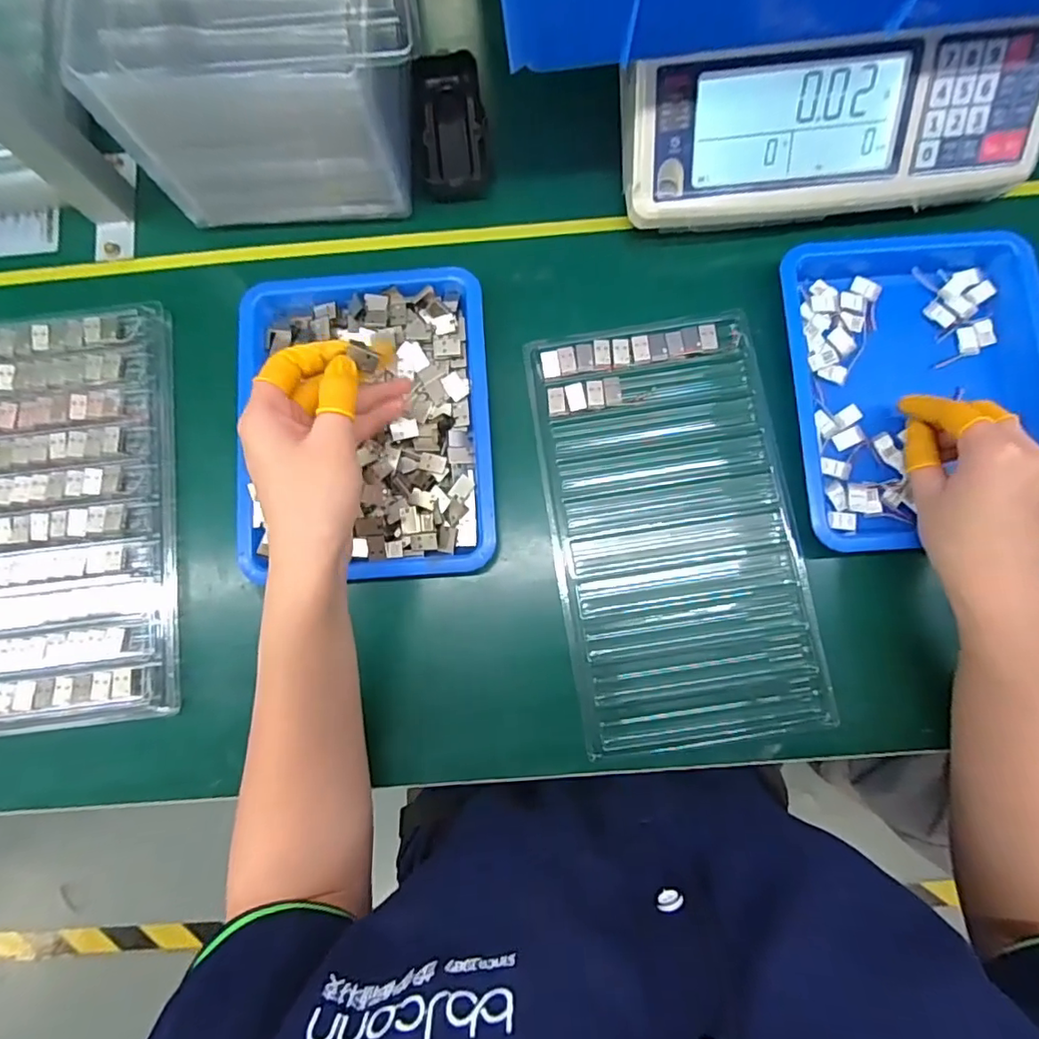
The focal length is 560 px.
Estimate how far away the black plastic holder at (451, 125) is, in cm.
42.6
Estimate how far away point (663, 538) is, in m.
0.381
